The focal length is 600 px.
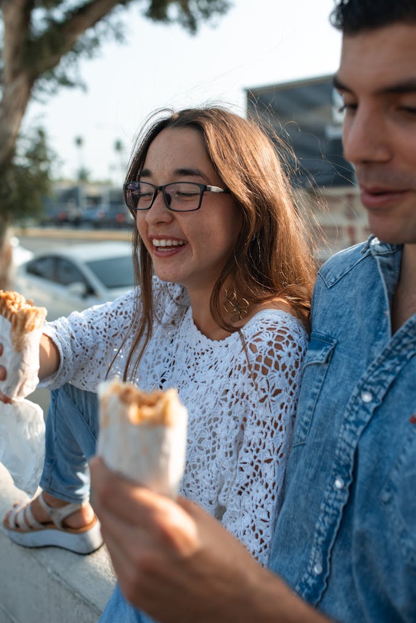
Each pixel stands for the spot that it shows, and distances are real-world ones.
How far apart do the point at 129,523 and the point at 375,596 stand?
57cm

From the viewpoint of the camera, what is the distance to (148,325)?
235 cm

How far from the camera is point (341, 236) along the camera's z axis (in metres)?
7.31

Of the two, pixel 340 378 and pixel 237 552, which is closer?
pixel 237 552

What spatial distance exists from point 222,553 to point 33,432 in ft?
4.63

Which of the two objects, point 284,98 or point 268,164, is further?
point 284,98

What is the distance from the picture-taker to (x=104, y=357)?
8.04ft

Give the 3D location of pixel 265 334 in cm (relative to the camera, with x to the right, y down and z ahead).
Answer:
(17, 7, 173)

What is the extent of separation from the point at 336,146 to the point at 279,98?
1.67 m

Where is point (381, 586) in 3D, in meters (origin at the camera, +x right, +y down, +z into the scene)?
(0.33, 0.52, 1.13)

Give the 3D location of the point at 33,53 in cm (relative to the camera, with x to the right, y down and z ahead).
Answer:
(-246, -366, 833)

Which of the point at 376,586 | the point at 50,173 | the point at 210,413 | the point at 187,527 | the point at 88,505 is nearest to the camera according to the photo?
the point at 187,527

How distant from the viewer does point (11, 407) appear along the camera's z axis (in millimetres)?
2097

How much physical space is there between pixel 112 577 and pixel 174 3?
930cm

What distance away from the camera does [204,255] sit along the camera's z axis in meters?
2.04

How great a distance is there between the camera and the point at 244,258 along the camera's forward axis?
2100 millimetres

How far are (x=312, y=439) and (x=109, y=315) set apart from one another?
4.37ft

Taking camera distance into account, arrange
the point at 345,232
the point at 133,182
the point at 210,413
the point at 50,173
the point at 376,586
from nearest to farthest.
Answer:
the point at 376,586 → the point at 210,413 → the point at 133,182 → the point at 345,232 → the point at 50,173

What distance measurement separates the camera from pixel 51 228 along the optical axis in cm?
4390

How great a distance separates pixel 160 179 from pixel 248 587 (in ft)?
4.76

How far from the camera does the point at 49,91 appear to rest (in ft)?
30.0

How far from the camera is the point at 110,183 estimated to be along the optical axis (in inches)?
2910

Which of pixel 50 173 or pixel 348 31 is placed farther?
pixel 50 173
